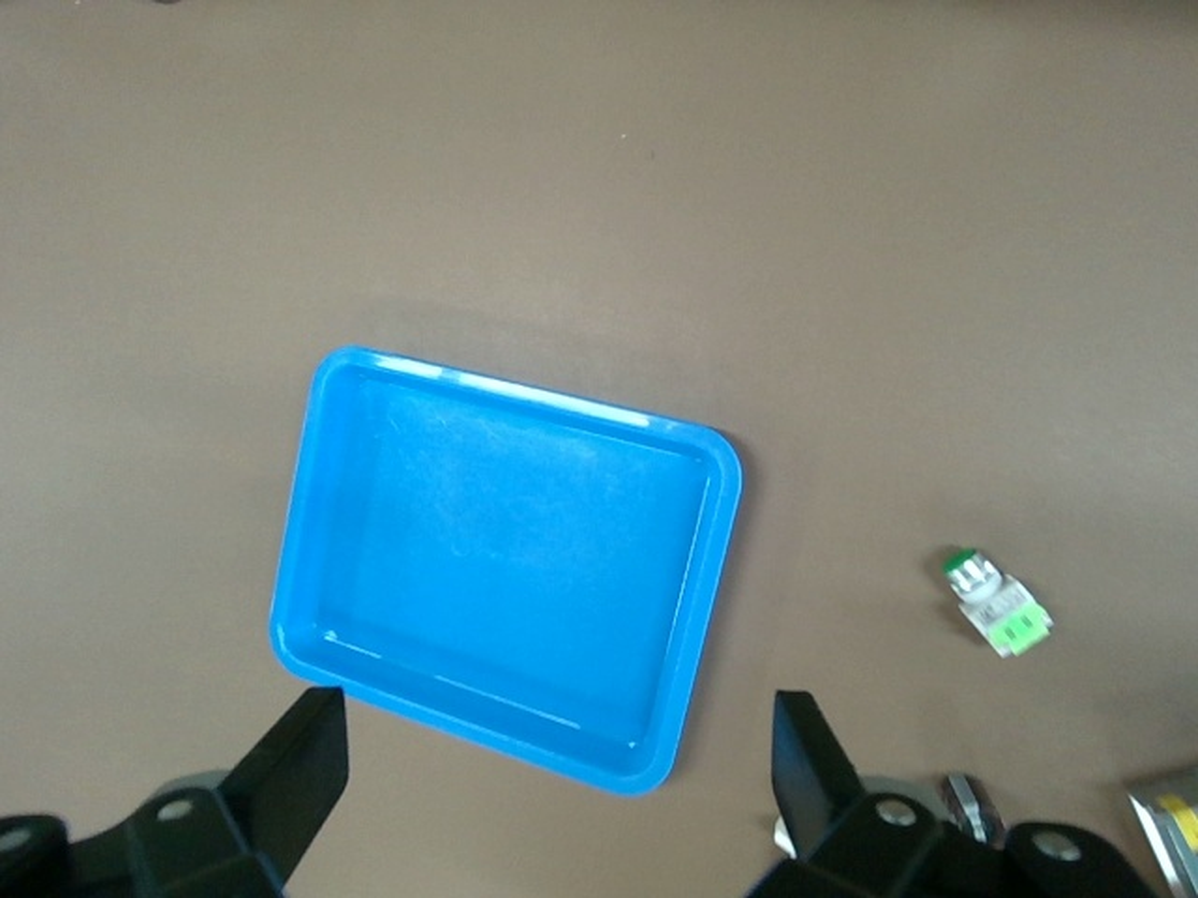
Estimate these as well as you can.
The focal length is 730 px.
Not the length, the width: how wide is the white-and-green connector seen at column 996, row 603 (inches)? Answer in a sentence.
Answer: To fit around the white-and-green connector seen at column 996, row 603, the fingers should spread 1.4 in.
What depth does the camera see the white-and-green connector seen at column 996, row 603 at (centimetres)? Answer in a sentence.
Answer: The white-and-green connector seen at column 996, row 603 has a depth from the camera of 43.6 cm.
